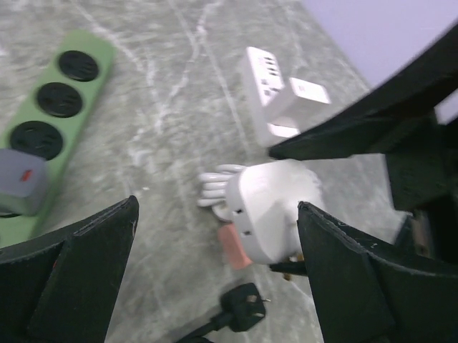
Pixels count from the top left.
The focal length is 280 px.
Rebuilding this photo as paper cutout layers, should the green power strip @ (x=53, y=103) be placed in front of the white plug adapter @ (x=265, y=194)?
No
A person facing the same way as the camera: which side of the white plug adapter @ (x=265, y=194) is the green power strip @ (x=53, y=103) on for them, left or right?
Left
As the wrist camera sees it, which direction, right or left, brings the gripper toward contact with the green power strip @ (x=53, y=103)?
Left
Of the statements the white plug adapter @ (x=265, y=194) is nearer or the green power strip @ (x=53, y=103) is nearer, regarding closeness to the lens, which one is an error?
The green power strip is nearer
